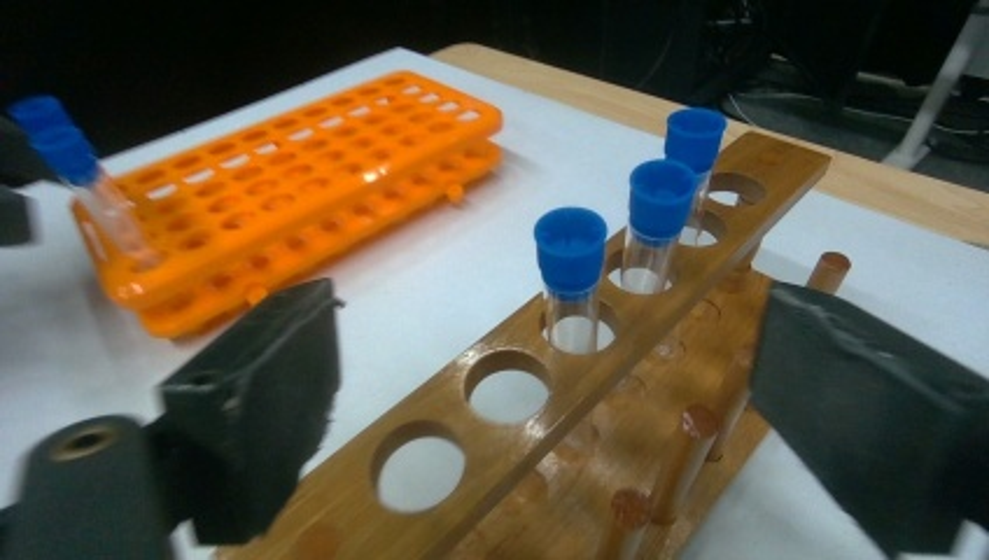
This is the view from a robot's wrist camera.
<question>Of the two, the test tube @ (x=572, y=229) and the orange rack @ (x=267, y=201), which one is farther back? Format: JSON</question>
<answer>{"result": "orange rack"}</answer>
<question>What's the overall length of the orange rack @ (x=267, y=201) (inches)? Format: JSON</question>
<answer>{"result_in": 9.3}</answer>
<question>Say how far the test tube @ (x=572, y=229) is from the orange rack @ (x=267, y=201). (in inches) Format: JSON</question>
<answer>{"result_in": 8.6}</answer>
